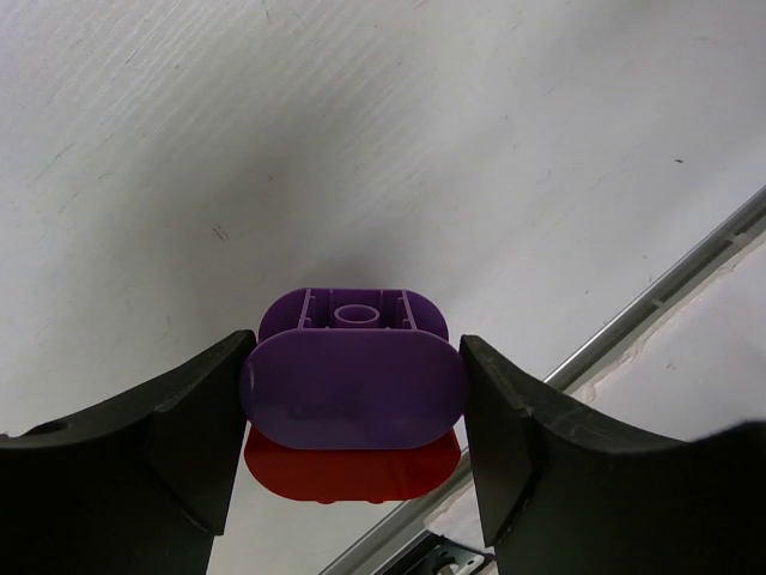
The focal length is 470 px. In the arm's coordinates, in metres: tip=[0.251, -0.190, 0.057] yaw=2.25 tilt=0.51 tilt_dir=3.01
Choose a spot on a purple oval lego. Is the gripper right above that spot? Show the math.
Purple oval lego: at (353, 383)
Where the gripper would land: (357, 344)
Offset right in the image ≈ -0.012 m
Offset up in the image ≈ 0.012 m (as if seen from straight overhead; perspective puts the point's pixel below the landing spot)
Image right, in the arm's axes = (cos(yaw), sin(yaw)) = (cos(2.25), sin(2.25)) = (-0.628, 0.778)
Image up, in the arm's axes = (-sin(yaw), cos(yaw)) = (-0.778, -0.628)
Move = offset right × image right + offset up × image up = -0.012 × (-0.628, 0.778) + 0.012 × (-0.778, -0.628) = (-0.002, -0.017) m
New position = tip + move = (0.251, -0.190) + (-0.002, -0.017) = (0.249, -0.207) m
Length of the move = √((-0.002)² + (-0.017)²) = 0.017 m
Lined up (within 0.02 m)? 0.017 < 0.02, so yes
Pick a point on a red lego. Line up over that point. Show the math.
Red lego: at (353, 473)
Where the gripper would land: (357, 344)
Offset right in the image ≈ -0.014 m
Offset up in the image ≈ -0.014 m
Image right, in the arm's axes = (cos(yaw), sin(yaw)) = (cos(2.25), sin(2.25)) = (-0.628, 0.778)
Image up, in the arm's axes = (-sin(yaw), cos(yaw)) = (-0.778, -0.628)
Move = offset right × image right + offset up × image up = -0.014 × (-0.628, 0.778) + (-0.014) × (-0.778, -0.628) = (0.020, -0.002) m
New position = tip + move = (0.251, -0.190) + (0.020, -0.002) = (0.271, -0.192) m
Length of the move = √(0.020² + (-0.002)²) = 0.02010 m
Lined up already (within 0.02 m)? 0.02010 ≥ 0.02, so no
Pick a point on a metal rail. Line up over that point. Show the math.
Metal rail: at (670, 288)
Where the gripper would land: (357, 344)
Offset right in the image ≈ 0.217 m
Offset up in the image ≈ -0.053 m (as if seen from straight overhead; perspective puts the point's pixel above the landing spot)
Image right, in the arm's axes = (cos(yaw), sin(yaw)) = (cos(2.25), sin(2.25)) = (-0.628, 0.778)
Image up, in the arm's axes = (-sin(yaw), cos(yaw)) = (-0.778, -0.628)
Move = offset right × image right + offset up × image up = 0.217 × (-0.628, 0.778) + (-0.053) × (-0.778, -0.628) = (-0.095, 0.202) m
New position = tip + move = (0.251, -0.190) + (-0.095, 0.202) = (0.156, 0.012) m
Length of the move = √((-0.095)² + 0.202²) = 0.223 m
Lined up already (within 0.02 m)? 0.223 ≥ 0.02, so no
